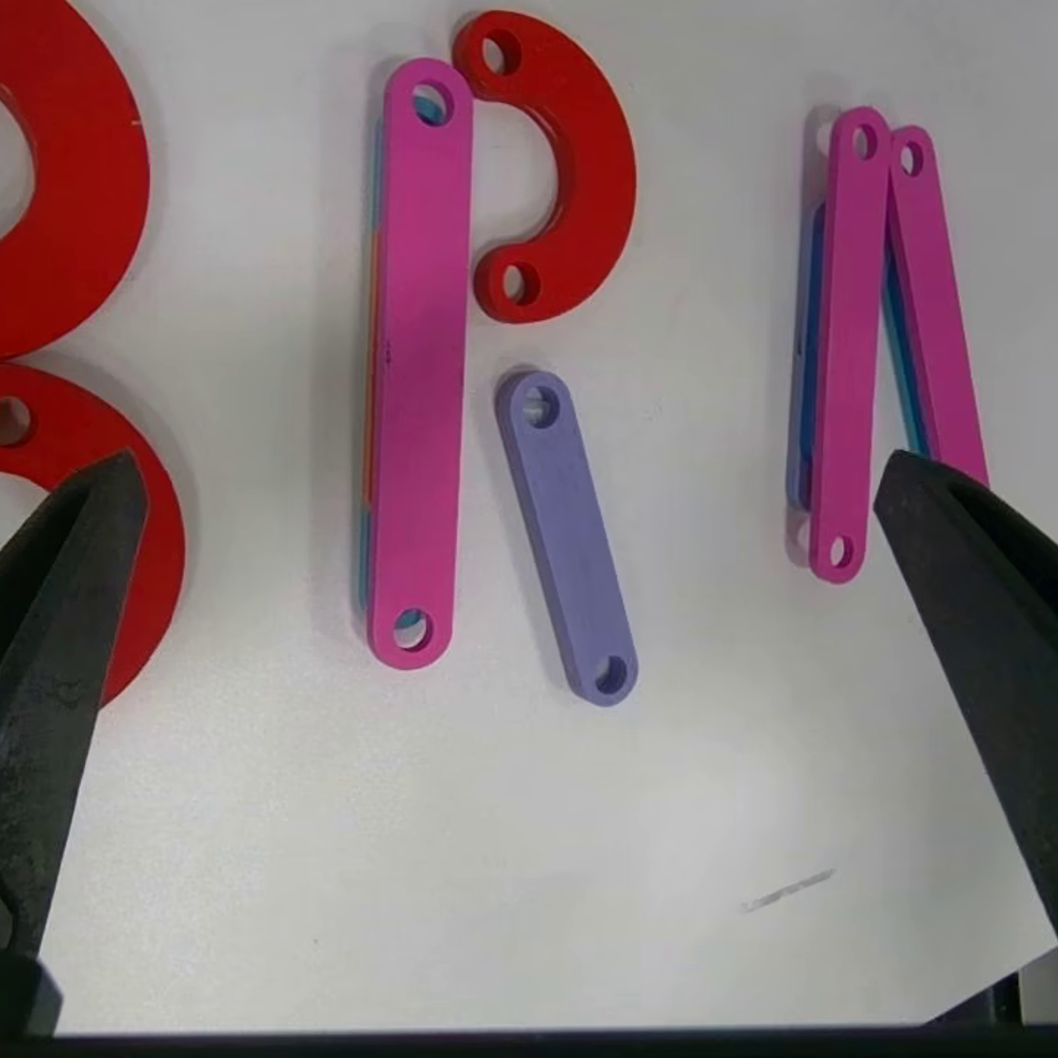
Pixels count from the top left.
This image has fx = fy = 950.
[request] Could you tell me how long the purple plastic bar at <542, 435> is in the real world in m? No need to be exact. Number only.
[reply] 0.09
